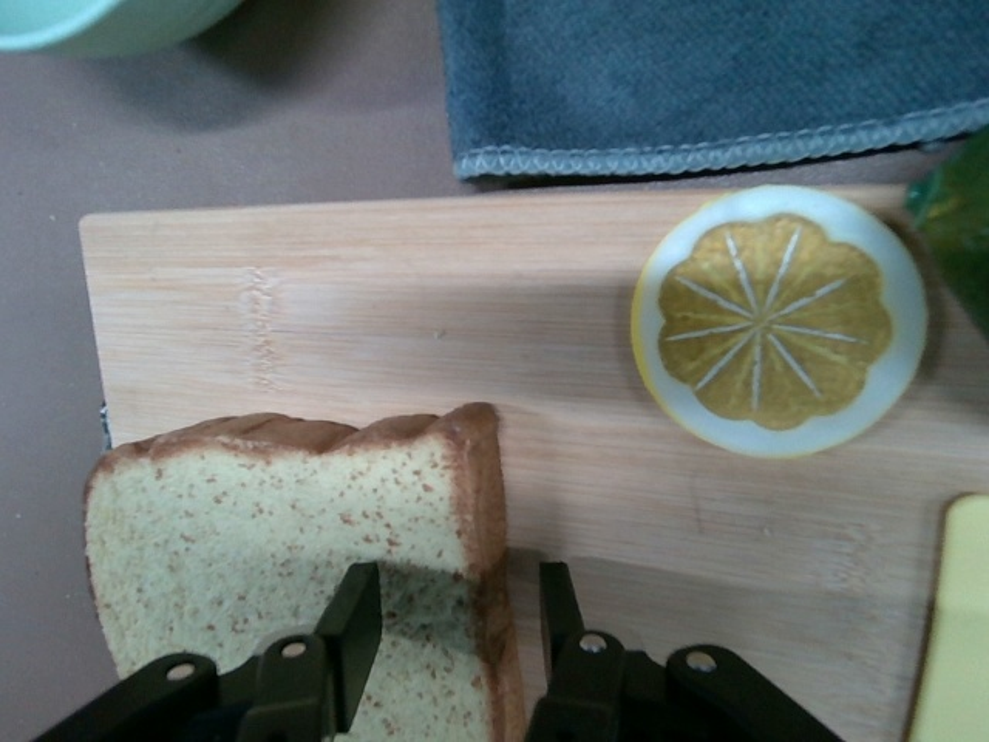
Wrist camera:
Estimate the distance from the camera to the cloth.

Seen from the camera, the cloth lies at a depth of 143 millimeters.

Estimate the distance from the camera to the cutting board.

Seen from the camera, the cutting board lies at a depth of 165 millimeters.

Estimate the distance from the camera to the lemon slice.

Seen from the camera, the lemon slice lies at a depth of 127 millimeters.

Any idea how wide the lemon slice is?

For the lemon slice, the width is 57 millimeters.

